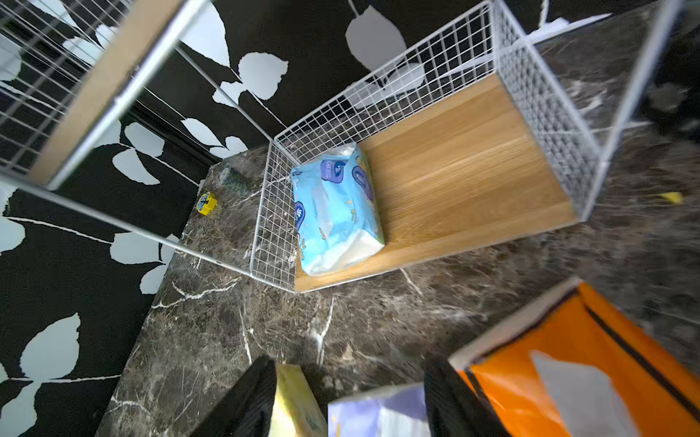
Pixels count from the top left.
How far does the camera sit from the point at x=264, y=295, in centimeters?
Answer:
36.1
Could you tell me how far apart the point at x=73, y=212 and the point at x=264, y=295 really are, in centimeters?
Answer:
43.7
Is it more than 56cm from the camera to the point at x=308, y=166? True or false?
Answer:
False.
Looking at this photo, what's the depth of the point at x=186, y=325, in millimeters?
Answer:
434
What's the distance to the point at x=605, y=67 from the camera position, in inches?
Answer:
9.3
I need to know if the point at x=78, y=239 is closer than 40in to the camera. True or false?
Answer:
True.
